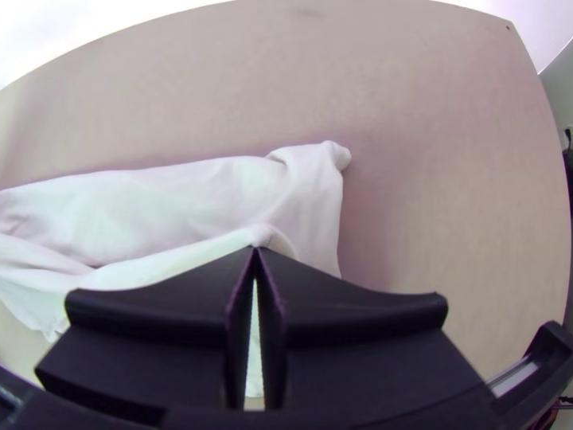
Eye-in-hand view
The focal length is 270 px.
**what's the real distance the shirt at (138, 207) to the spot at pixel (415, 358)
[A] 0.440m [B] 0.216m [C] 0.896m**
B

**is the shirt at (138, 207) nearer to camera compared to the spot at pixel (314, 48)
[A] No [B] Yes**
B

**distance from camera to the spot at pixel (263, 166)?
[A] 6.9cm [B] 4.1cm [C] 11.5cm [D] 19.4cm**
D

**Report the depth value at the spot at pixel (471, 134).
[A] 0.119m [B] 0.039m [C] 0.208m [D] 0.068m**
C

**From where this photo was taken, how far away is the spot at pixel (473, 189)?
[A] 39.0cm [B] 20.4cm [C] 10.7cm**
B

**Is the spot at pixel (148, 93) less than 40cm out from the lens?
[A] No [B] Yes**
B

